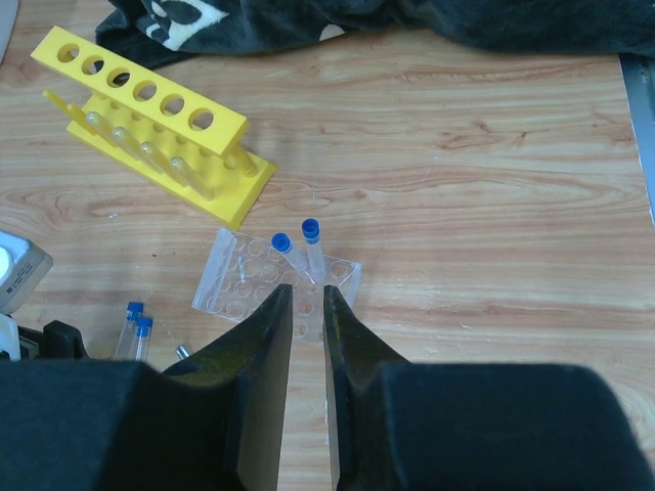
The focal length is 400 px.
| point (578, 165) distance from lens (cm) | 37.5 |
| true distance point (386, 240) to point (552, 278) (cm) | 14.9 |
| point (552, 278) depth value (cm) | 34.9 |
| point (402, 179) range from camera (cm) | 39.1 |
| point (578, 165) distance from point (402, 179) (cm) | 16.6 |
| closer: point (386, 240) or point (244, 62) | point (386, 240) |
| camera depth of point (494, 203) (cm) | 37.4 |
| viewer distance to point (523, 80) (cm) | 40.6 |
